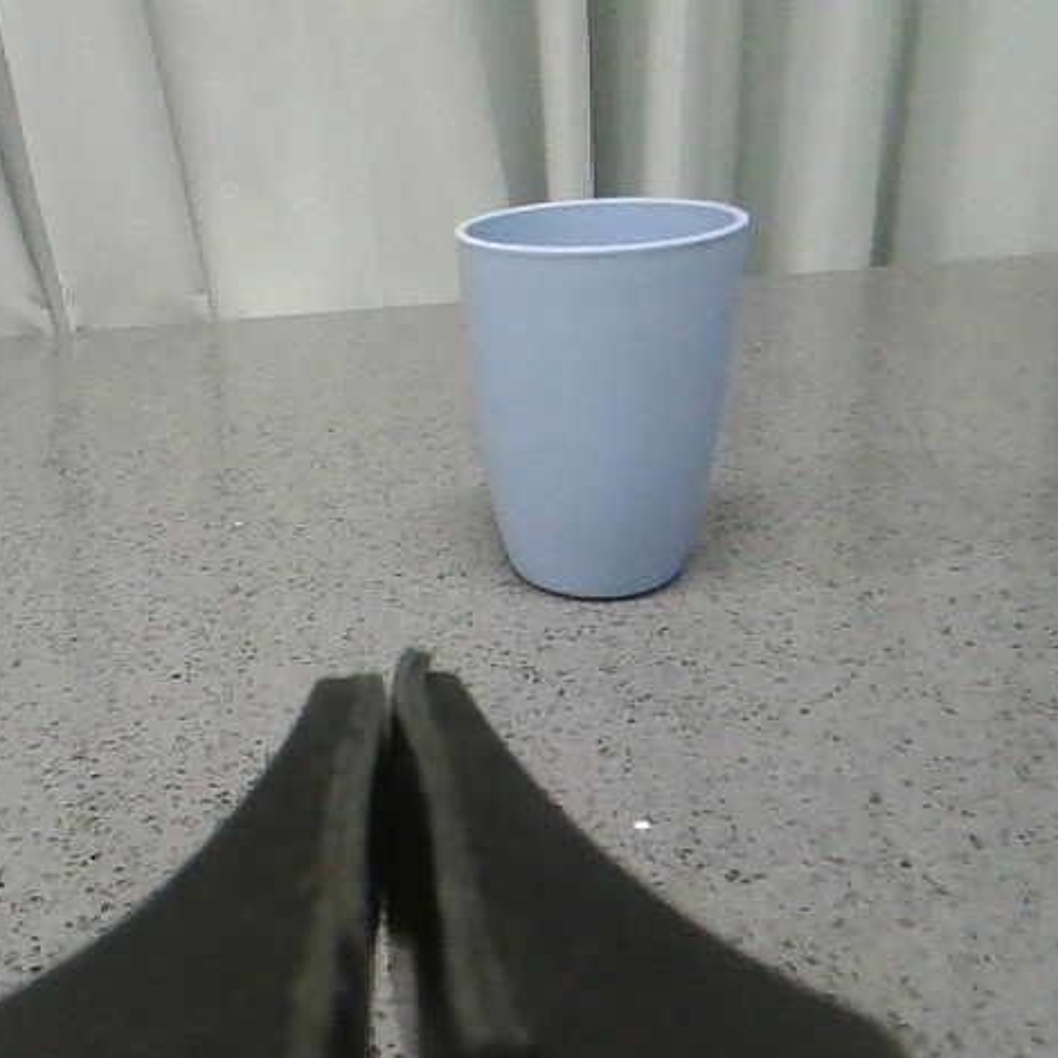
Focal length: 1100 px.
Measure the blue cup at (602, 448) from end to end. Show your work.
Real size ≈ 12.2 cm
Endpoints: (602, 199), (602, 599)
Apparent size = 599 - 199 = 400 px
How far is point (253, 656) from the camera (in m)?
0.307
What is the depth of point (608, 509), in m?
0.306
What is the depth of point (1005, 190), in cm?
68.5
